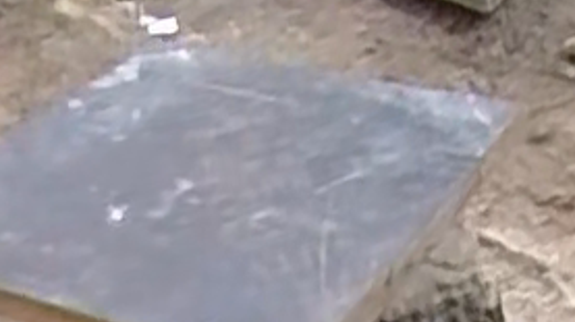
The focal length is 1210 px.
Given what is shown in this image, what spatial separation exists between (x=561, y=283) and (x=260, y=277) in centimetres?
27.7

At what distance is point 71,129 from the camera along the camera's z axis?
67.3 cm

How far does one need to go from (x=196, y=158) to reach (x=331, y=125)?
0.076 meters

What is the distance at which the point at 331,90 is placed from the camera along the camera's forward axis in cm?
68.8

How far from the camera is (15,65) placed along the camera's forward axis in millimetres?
934

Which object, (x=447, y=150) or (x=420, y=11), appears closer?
(x=447, y=150)

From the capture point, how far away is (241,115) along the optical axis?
670 millimetres

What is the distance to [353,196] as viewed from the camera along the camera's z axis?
1.942 feet

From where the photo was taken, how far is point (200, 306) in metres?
0.520

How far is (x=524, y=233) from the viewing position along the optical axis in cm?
78.5

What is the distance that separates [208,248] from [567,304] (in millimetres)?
272

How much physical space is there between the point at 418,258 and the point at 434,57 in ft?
1.275

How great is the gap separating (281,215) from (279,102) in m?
0.116

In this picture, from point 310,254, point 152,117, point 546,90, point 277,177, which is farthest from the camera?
point 546,90

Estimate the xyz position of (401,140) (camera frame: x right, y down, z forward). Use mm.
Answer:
(60, -11, 634)

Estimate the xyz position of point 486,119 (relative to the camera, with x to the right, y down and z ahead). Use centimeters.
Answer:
(10.6, -2.2, 64.2)

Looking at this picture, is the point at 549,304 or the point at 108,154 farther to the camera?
the point at 549,304

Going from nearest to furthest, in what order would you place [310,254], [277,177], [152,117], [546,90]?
[310,254] → [277,177] → [152,117] → [546,90]

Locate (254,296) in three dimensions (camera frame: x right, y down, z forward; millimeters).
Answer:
(-14, 57, 523)

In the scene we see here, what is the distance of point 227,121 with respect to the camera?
0.665 m

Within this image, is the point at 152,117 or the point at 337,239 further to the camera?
the point at 152,117

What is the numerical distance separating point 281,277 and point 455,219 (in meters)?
0.101

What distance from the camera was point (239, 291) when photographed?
0.526 meters
